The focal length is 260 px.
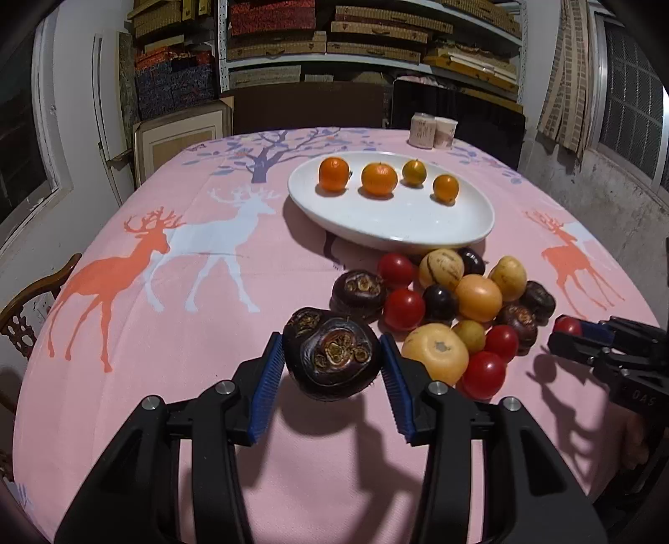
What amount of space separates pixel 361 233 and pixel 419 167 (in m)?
0.204

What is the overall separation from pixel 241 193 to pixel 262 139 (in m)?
0.336

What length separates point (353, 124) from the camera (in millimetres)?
1260

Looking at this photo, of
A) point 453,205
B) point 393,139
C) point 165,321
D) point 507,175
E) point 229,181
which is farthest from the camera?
point 393,139

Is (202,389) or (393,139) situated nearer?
(202,389)

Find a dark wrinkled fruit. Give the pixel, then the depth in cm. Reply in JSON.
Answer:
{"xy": [332, 354], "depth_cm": 10.6}

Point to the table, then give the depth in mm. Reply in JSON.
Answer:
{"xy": [167, 334], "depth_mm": 164}

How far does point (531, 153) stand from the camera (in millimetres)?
1238

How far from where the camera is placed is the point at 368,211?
296 millimetres

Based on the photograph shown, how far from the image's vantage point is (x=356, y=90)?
114.0 centimetres

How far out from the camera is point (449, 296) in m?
0.177

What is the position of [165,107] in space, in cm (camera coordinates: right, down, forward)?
(-101.1, -102.8, 108.0)

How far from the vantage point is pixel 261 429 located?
0.071 meters

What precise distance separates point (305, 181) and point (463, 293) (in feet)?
0.786

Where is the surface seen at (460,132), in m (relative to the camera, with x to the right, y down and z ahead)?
(0.777, -0.856, 1.224)

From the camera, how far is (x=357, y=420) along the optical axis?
0.133 metres

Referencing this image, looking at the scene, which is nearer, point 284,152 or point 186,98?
point 284,152

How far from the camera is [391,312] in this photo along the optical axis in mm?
172

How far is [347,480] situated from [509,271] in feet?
0.655
